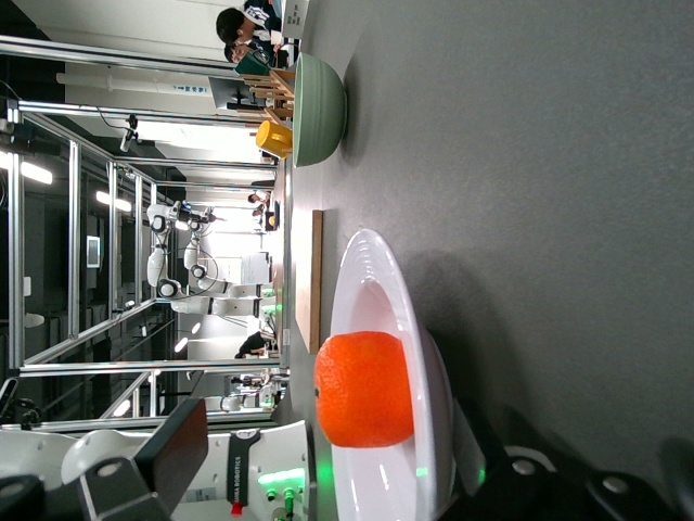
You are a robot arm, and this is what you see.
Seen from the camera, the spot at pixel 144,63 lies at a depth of 133.4 cm.
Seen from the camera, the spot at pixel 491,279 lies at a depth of 17.4 cm.
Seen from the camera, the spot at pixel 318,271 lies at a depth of 68.9 cm.
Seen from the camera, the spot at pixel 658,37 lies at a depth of 10.2 cm.
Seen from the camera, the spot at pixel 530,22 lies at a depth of 15.1 cm.
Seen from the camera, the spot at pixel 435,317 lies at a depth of 23.1 cm.
